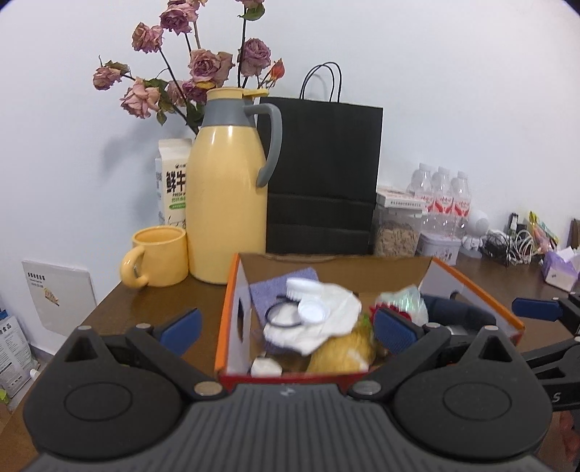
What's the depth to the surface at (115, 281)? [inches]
Approximately 28.3 inches.

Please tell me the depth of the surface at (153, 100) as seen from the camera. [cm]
38.1 centimetres.

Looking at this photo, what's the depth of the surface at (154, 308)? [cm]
The depth is 34.7 centimetres.

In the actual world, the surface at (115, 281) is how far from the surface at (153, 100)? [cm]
Straight line: 58.8 centimetres.

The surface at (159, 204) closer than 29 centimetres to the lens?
No.

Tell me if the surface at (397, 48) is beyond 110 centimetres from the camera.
No.

